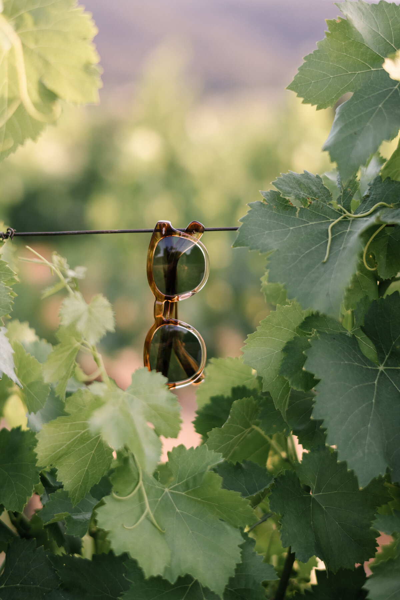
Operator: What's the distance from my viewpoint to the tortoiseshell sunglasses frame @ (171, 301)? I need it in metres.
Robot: 0.498 m
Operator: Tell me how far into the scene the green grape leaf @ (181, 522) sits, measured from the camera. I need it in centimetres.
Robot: 40.4 cm
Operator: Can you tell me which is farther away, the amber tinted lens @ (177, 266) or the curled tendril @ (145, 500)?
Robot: The amber tinted lens
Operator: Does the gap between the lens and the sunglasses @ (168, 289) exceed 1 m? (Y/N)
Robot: N
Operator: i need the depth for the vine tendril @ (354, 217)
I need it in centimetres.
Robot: 42.7 cm
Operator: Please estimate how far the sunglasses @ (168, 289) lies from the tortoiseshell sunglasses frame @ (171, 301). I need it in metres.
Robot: 0.016 m
